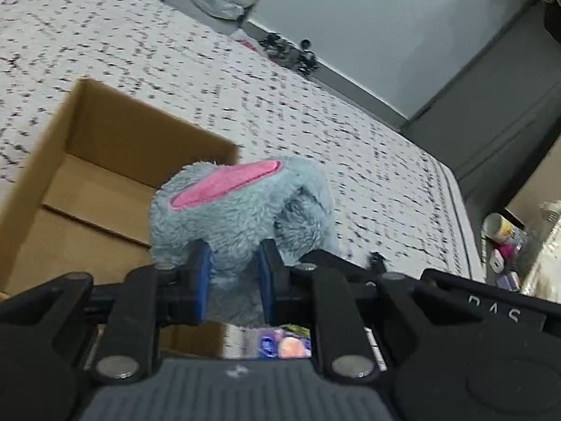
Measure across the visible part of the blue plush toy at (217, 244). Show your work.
Real size ≈ 7.2 cm
Endpoints: (150, 250), (336, 236)
Size in the image = √((336 - 150)² + (250 - 236)²) = 187 px
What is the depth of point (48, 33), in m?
0.46
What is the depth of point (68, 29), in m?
0.49
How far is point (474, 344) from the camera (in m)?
0.06
